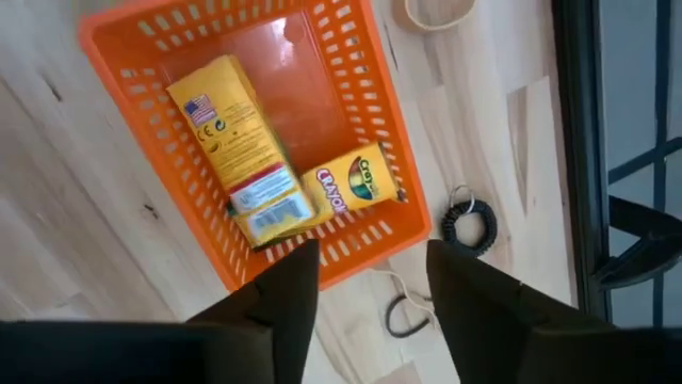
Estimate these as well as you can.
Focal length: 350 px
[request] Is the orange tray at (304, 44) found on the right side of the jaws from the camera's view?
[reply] No
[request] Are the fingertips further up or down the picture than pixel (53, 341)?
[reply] Up
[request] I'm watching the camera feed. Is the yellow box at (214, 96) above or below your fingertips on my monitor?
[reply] Above
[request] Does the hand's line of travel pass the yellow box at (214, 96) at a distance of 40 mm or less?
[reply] No
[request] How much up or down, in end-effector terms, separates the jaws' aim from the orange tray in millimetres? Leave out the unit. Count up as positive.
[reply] +67
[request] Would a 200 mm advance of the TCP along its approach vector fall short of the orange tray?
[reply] No
